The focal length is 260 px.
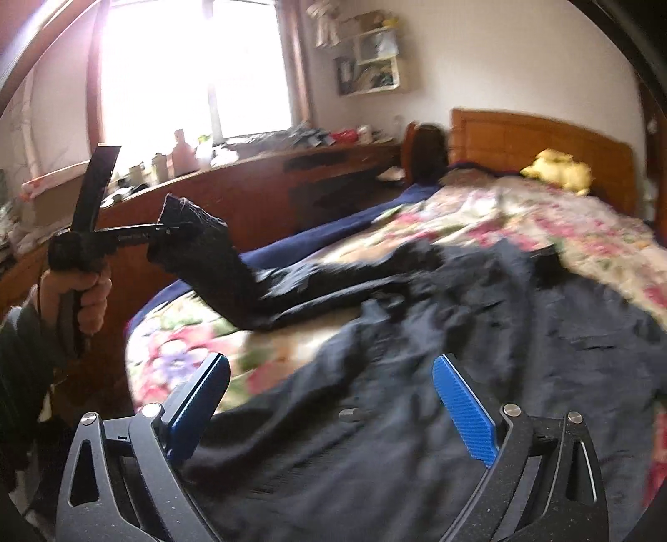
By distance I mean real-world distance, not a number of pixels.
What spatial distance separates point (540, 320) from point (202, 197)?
41.71 inches

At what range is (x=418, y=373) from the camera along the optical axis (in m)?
0.257

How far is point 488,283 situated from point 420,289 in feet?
0.420

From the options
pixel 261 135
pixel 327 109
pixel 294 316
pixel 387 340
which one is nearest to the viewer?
pixel 387 340

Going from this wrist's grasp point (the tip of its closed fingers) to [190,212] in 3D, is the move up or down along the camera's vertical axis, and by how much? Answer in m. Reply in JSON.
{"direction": "up", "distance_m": 0.114}

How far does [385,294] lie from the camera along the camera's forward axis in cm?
38.6

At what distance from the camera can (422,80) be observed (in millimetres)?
1474

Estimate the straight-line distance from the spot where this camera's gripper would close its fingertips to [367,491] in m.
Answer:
0.125

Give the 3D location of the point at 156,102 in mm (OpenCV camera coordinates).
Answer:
(-938, -967, 914)

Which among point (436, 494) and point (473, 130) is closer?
point (436, 494)

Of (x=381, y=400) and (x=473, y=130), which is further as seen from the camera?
(x=473, y=130)

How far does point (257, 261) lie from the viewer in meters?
0.569

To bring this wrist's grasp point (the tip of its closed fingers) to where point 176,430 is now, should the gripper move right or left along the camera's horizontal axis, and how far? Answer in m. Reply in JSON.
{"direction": "left", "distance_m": 0.050}

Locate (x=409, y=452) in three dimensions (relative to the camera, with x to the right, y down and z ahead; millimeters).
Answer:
(63, 138, 175)

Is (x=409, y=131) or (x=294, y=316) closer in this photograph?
(x=294, y=316)

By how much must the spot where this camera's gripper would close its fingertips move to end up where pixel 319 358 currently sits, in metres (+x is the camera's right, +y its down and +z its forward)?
(-0.014, 0.044, 0.143)

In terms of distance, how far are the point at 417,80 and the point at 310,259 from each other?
1898mm

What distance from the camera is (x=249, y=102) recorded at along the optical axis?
1349 mm

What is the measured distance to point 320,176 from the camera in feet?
4.449

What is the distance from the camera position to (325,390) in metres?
0.238

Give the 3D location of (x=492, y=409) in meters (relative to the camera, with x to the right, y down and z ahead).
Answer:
(0.054, 0.043, 0.069)

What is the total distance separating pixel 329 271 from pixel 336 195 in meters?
1.182

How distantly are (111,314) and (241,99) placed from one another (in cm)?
142.5

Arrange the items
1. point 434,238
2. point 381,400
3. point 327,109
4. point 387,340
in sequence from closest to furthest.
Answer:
point 381,400 < point 387,340 < point 434,238 < point 327,109

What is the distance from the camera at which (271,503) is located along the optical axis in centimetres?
15.0

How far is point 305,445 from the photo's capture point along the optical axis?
0.194 metres

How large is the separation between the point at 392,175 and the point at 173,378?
62.76 inches
